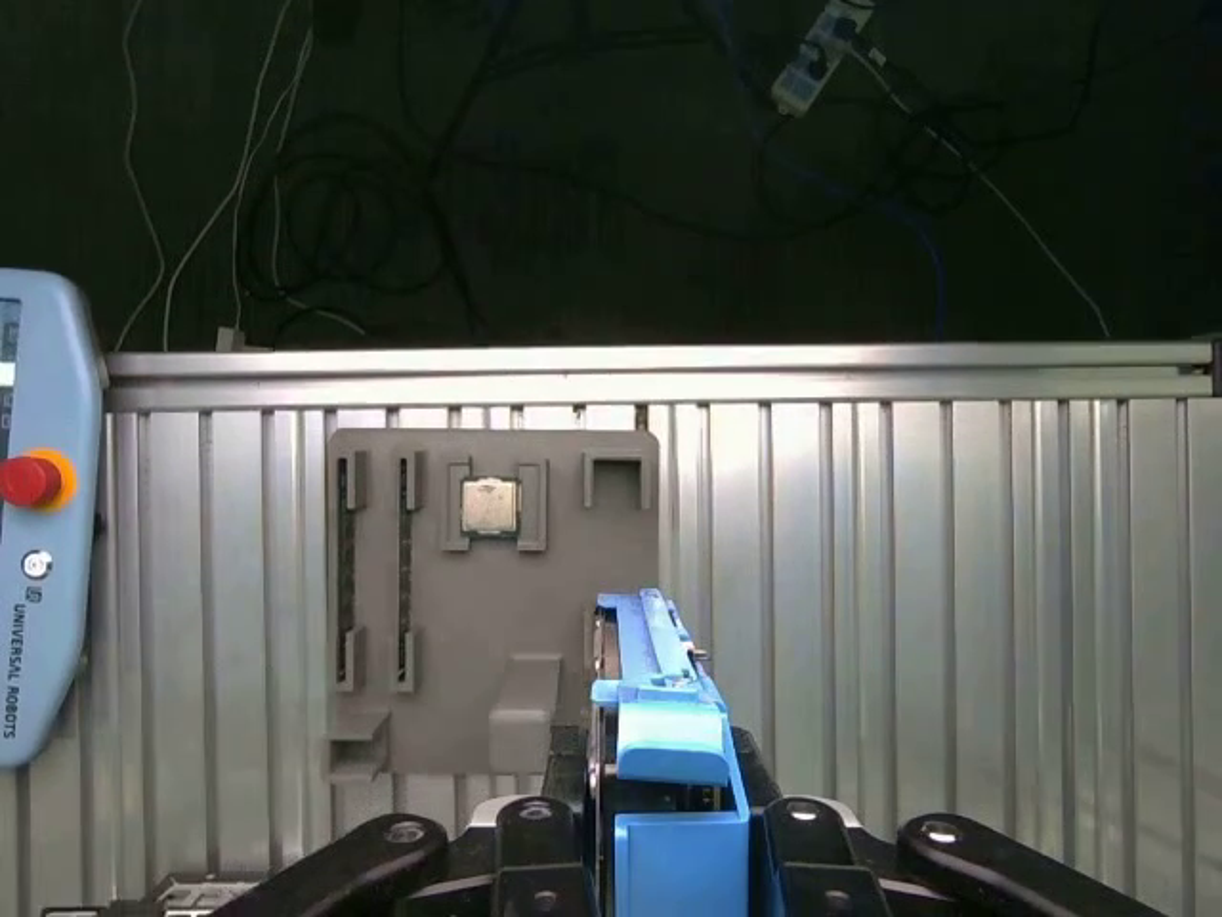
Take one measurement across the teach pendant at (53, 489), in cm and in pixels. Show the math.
Physical size ≈ 27.0 cm
Opposite edges: (53, 274), (53, 726)
Size in the image = 726 − 274 = 452 px
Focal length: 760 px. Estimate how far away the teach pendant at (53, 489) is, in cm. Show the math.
Depth = focal length × physical size / size in the image = 760 × 27.0 / 452 = 45.4 cm
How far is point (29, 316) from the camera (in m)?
0.439
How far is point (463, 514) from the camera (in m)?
0.464
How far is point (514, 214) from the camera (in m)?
1.311
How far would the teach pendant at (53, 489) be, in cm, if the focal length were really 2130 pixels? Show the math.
Depth = focal length × physical size / size in the image = 2130 × 27.0 / 452 = 127.2 cm
